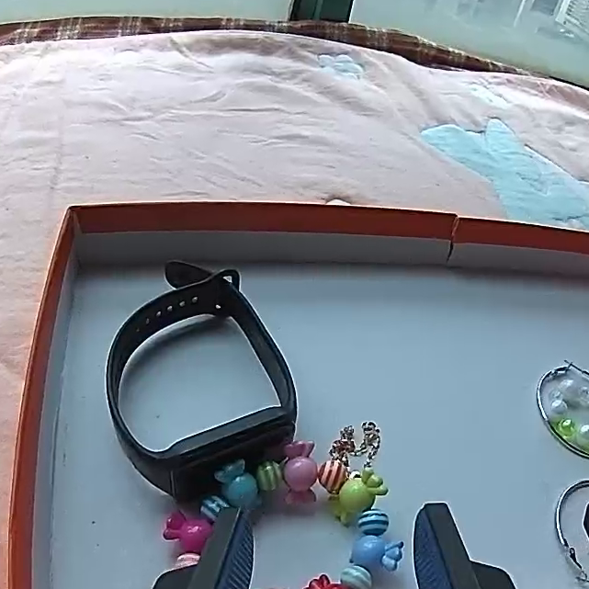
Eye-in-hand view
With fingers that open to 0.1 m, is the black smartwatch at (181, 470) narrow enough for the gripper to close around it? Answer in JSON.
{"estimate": true}
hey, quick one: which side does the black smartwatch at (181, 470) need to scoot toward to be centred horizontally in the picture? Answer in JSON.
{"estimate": "right"}
